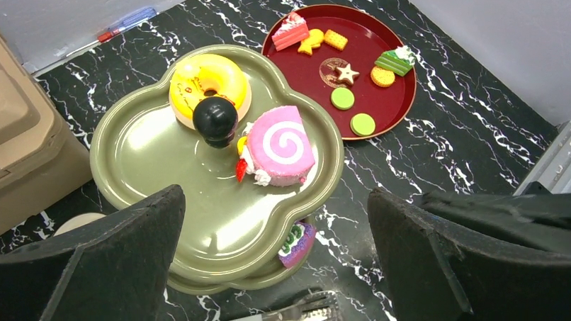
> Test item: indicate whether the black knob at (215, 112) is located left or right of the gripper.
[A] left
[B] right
A
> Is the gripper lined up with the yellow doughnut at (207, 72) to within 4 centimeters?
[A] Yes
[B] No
B
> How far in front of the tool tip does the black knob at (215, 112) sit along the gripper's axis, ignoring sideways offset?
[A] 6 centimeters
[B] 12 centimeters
A
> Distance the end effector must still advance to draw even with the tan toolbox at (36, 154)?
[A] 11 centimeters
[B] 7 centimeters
A
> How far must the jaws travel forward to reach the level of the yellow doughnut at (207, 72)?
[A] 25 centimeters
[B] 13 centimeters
B
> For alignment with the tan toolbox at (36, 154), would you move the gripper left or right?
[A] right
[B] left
B
